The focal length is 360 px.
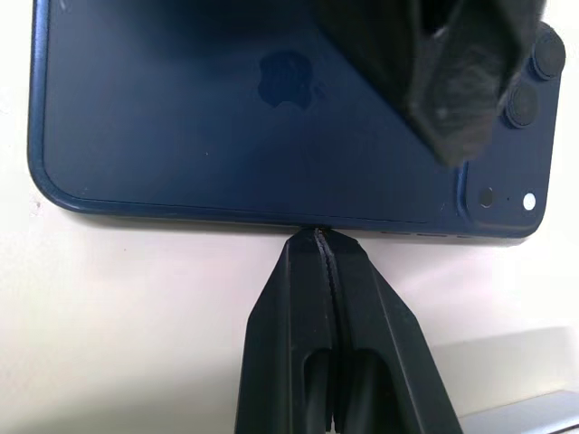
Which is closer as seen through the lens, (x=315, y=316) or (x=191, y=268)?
(x=315, y=316)

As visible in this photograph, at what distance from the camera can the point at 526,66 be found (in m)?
0.13

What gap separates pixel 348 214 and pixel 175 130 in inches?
1.96

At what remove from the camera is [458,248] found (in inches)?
5.42

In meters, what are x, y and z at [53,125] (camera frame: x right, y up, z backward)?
(-0.050, 0.020, -0.077)

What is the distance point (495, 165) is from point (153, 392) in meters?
0.13

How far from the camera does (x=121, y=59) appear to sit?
0.08 metres

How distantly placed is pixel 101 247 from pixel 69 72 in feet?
0.14

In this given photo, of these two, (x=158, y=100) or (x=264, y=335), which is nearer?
(x=264, y=335)

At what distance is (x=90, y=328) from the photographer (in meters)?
0.09

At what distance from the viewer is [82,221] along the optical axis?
3.64 inches

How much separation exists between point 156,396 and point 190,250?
0.04 m

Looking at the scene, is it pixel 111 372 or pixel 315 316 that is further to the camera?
pixel 111 372

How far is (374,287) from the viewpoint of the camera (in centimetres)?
6.9

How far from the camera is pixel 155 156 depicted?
83 millimetres

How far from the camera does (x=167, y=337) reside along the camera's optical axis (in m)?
0.10

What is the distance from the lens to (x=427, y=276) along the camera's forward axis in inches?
5.13

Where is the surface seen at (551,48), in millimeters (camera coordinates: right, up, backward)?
(103, 65, -136)

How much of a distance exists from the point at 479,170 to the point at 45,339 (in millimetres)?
140

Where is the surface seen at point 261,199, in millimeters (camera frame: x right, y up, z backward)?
(-6, 4, -90)
